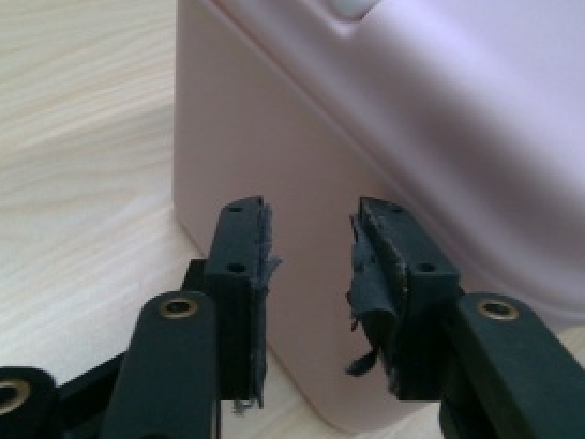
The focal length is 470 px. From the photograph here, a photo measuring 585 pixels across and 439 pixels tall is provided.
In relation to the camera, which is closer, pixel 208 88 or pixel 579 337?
pixel 208 88

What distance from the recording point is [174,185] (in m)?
0.214

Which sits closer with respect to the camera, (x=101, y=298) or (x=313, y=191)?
(x=313, y=191)

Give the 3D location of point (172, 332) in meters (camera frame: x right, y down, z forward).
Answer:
(-0.017, 0.016, 0.065)

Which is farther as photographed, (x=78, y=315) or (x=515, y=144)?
(x=78, y=315)

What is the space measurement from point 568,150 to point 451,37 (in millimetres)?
32

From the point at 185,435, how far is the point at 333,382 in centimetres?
12.9

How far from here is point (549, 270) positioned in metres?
0.090

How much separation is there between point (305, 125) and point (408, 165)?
0.028m

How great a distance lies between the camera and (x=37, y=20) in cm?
30.3

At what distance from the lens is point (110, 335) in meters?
0.193

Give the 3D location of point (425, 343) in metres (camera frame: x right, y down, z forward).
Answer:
(0.022, 0.021, 0.079)

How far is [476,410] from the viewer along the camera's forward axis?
0.071 meters

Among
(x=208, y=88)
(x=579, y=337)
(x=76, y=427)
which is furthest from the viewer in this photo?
(x=579, y=337)

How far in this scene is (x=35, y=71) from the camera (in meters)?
0.275

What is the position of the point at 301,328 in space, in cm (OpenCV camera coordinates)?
(0.3, 4.0, 17.3)

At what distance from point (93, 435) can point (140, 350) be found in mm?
14

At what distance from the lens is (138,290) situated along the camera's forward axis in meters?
0.207

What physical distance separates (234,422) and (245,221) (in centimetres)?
12.3

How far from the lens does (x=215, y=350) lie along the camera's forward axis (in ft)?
0.206

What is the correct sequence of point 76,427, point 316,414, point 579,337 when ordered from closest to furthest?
1. point 76,427
2. point 316,414
3. point 579,337

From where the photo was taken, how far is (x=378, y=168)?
0.309 feet
